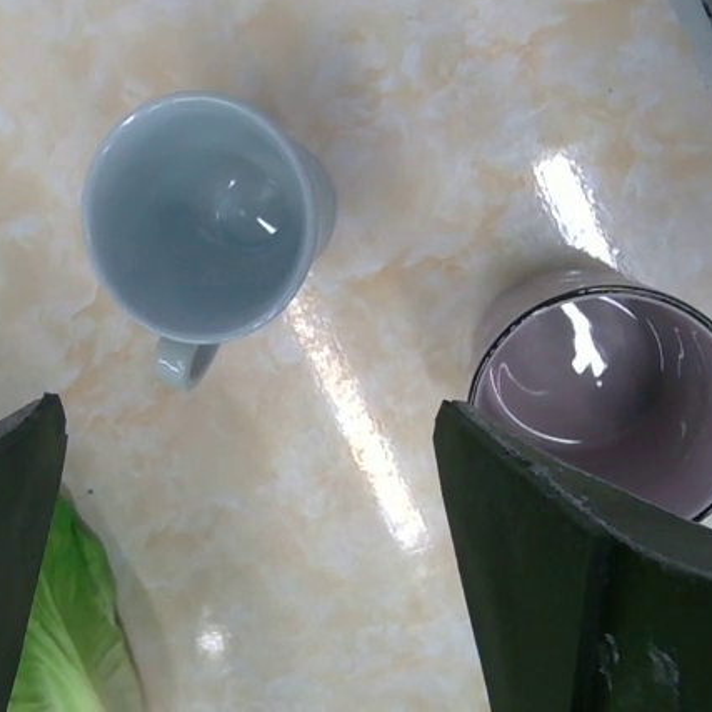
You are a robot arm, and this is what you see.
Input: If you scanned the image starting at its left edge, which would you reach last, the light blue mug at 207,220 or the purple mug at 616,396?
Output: the purple mug
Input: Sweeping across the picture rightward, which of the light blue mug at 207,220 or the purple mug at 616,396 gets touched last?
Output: the purple mug
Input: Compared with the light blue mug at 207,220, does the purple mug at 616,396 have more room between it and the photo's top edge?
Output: yes
